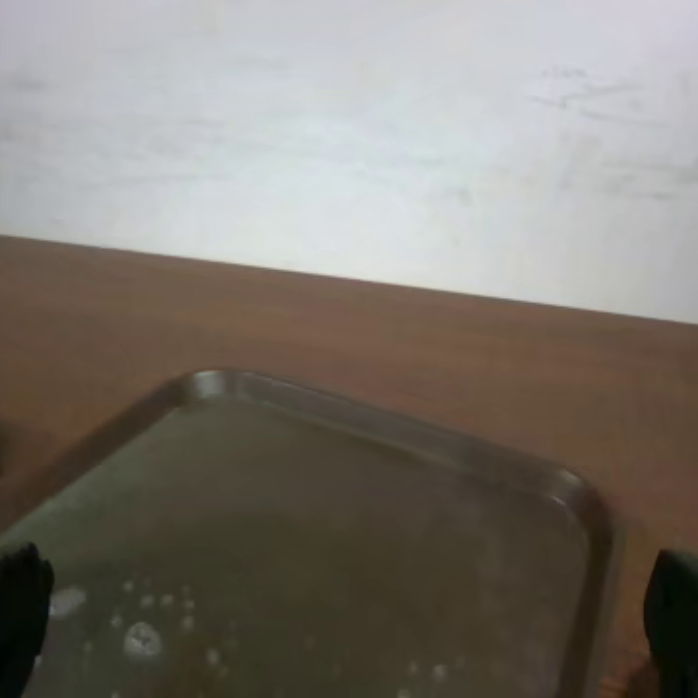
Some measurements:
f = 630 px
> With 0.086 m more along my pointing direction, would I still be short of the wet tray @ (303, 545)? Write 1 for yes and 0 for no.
1
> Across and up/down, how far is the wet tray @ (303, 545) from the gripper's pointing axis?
You'd move 0.022 m to the left and 0.160 m down.
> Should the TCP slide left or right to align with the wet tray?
Left, no doubt.
